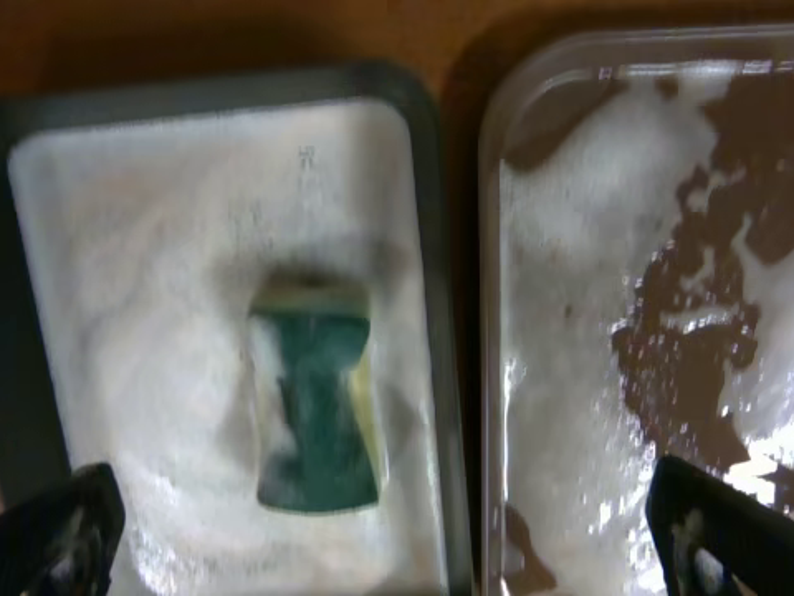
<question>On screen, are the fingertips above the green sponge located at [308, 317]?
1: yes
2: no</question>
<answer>2</answer>
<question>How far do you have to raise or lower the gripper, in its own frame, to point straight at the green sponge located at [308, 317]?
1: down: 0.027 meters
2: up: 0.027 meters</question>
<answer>1</answer>
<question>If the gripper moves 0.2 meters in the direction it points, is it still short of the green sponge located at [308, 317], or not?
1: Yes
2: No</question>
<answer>2</answer>
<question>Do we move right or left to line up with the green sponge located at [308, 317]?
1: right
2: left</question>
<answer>2</answer>
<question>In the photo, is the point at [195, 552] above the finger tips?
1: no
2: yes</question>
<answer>1</answer>
